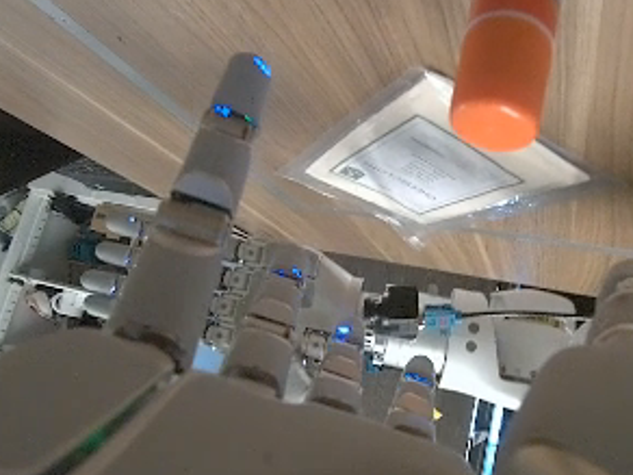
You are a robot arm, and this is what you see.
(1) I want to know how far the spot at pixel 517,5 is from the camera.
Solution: Roughly 5.1in
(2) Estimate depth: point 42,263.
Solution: Roughly 85.4in
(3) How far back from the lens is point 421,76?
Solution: Roughly 11.6in
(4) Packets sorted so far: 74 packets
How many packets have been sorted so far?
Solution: So far, 74 packets have been sorted.
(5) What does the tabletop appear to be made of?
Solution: Wood or wood laminate
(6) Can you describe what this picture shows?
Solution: A robot hand with blue lights on its fingers reaches over a wood-grain table holding an orange cylindrical object and a flat packet in clear plastic, with another robotic hand and arm visible nearby.
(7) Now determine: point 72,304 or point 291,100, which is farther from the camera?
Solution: Point 72,304
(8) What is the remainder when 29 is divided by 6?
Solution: 5
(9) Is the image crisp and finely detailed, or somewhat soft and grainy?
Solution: Somewhat soft and grainy
